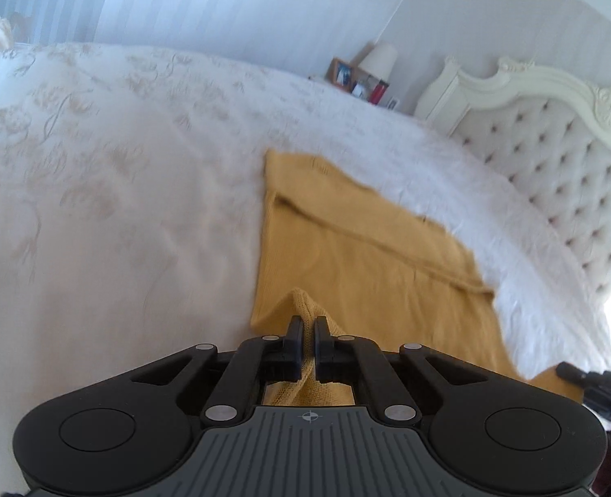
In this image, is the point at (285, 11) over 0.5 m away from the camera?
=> Yes
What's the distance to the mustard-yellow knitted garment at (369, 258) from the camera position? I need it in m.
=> 0.357 m
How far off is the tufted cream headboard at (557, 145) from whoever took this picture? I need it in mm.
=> 1078 mm
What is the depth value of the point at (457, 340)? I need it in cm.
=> 33.2 cm
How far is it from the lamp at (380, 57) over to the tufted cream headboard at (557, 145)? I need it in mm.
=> 1145 mm
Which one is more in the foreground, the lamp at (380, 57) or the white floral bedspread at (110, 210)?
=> The white floral bedspread
